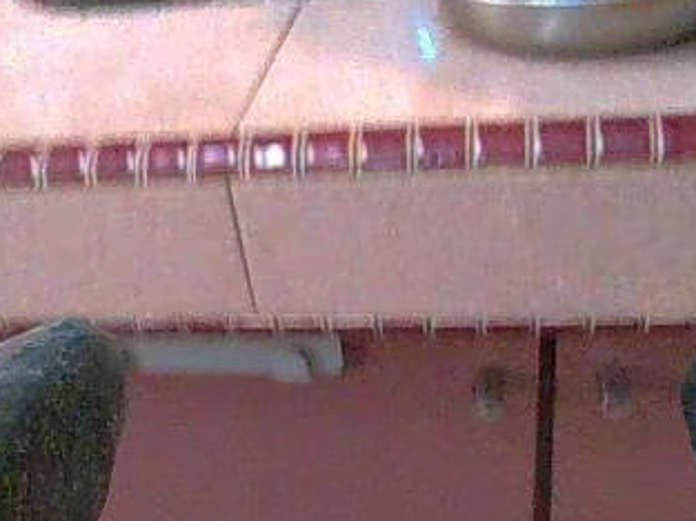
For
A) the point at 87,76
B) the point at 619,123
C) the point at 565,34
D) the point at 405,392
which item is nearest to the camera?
the point at 619,123

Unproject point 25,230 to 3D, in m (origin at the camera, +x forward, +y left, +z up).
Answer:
(0.330, 0.120, 0.011)

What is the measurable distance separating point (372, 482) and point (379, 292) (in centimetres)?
17.9

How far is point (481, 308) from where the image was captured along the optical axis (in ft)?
1.047

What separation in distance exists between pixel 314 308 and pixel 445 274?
0.051 metres

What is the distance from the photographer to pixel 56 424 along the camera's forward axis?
0.079 metres

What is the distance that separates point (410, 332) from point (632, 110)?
129 millimetres

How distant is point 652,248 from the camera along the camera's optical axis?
0.294 metres

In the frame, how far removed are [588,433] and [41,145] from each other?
0.275 metres

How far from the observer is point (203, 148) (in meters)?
0.309

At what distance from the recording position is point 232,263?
32.5 cm

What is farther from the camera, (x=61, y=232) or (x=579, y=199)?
(x=61, y=232)

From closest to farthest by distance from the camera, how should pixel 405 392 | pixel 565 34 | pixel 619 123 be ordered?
pixel 619 123 < pixel 565 34 < pixel 405 392

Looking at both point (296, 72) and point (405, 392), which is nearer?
point (296, 72)

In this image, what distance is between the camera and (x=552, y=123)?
0.947 feet

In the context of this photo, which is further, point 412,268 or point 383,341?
point 383,341

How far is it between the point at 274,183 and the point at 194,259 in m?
0.047

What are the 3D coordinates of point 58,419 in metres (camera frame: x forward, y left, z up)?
(0.080, 0.026, -0.014)

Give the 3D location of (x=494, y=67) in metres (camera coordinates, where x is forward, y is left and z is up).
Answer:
(0.330, -0.053, 0.069)

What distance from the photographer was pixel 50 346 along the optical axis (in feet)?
0.292

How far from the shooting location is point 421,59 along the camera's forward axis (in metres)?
0.347

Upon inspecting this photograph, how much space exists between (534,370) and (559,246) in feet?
0.388

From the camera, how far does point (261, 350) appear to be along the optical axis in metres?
0.412
